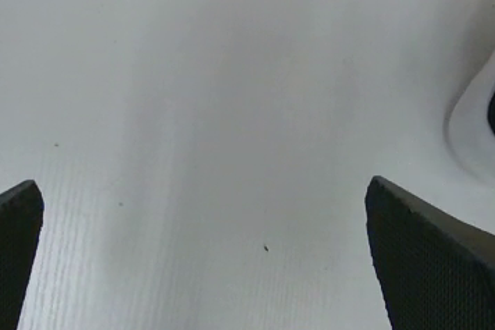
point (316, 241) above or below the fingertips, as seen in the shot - Below.
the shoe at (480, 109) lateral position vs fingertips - Right by 20 centimeters.
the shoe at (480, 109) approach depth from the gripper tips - 17 centimeters.
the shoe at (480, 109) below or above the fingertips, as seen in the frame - Above.
